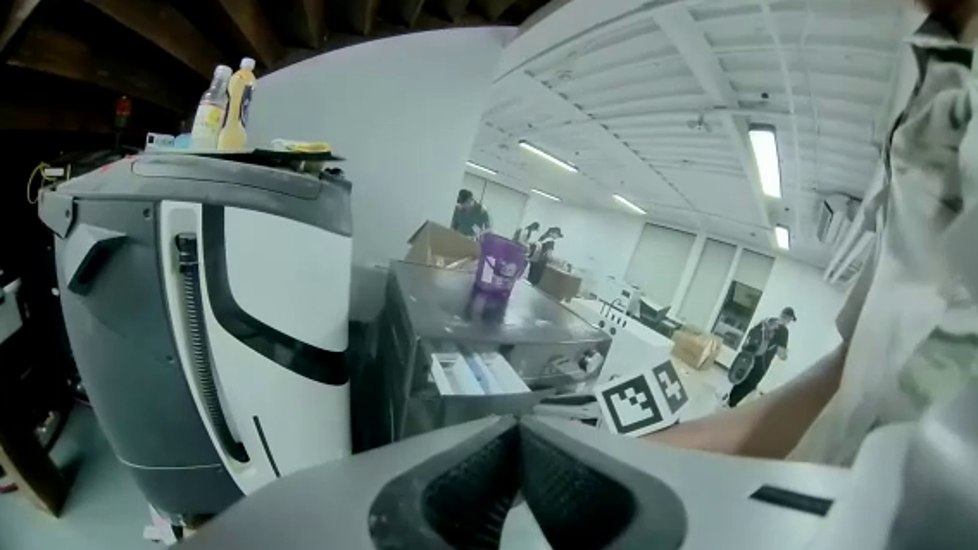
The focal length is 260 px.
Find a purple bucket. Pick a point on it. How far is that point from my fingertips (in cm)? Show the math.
Where the fingertips would meet: at (531, 405), depth: about 11.0 cm
Purple bucket: at (502, 262), depth: about 83.2 cm
Ahead = object depth - fingertip depth = 83.2 - 11.0 = 72.2 cm
Right of the fingertips: about -4.3 cm
Down from the fingertips: about -12.9 cm
Total distance = sqrt(ahead^2 + right^2 + down^2) = sqrt(72.2^2 + (-4.3)^2 + (-12.9)^2) = 73.5 cm
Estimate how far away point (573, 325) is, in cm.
78.8
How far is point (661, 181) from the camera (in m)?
3.860
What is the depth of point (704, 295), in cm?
501.7
